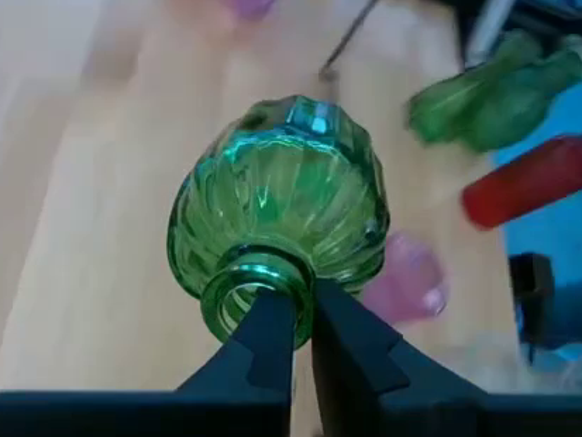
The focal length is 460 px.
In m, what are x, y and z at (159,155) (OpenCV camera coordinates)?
(-0.126, -0.060, 0.428)

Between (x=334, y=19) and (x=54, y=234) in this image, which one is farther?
(x=334, y=19)

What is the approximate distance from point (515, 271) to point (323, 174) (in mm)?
461

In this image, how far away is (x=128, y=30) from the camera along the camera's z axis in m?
0.46

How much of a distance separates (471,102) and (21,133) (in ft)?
1.41

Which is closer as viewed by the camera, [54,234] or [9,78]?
[54,234]

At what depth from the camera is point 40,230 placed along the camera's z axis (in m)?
0.36

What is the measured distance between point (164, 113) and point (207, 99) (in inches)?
2.02

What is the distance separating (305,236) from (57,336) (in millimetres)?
303

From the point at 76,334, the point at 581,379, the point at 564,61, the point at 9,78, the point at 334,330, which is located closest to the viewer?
the point at 334,330

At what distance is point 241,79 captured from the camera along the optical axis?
1.637ft

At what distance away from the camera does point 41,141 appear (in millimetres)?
387

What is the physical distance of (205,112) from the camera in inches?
18.33

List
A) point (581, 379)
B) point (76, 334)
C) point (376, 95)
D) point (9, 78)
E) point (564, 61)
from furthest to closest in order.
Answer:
point (376, 95), point (564, 61), point (9, 78), point (76, 334), point (581, 379)

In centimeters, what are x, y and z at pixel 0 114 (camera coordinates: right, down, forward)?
(-25.5, -9.1, 37.9)

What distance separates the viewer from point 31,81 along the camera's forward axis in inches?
15.81

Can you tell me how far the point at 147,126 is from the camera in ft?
1.42

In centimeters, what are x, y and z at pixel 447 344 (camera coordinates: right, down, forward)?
(14.1, 11.5, 42.6)

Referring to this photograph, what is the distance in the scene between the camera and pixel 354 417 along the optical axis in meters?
0.07

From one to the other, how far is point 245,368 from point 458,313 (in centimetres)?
41.9

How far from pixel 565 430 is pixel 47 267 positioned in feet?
1.27

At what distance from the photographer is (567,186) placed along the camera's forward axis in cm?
41.3

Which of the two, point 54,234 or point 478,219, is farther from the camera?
point 478,219
